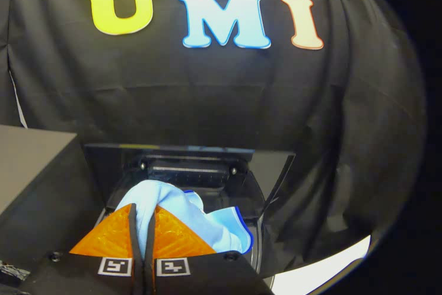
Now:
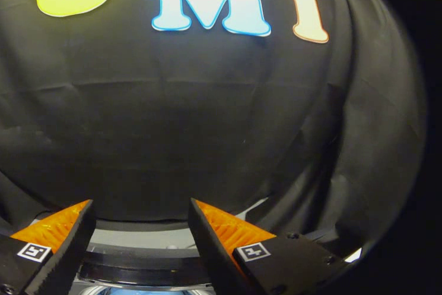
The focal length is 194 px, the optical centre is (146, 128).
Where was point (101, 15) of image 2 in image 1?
[144, 34]
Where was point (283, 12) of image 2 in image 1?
[283, 26]
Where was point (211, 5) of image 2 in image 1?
[225, 26]
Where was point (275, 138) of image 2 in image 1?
[284, 132]
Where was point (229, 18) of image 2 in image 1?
[239, 36]
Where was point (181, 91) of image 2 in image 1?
[206, 93]
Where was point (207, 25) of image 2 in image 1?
[223, 42]
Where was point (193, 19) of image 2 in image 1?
[212, 38]
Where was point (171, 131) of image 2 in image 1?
[199, 124]
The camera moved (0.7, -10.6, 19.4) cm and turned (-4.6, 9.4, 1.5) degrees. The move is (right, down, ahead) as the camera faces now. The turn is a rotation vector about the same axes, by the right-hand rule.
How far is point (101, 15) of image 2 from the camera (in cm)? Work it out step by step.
Match in image 1: (144, 34)
Lens distortion: too large to triangulate
Estimated depth ~ 49.9 cm
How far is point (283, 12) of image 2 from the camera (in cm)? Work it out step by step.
Match in image 1: (283, 26)
Lens distortion: too large to triangulate
Estimated depth ~ 38.7 cm
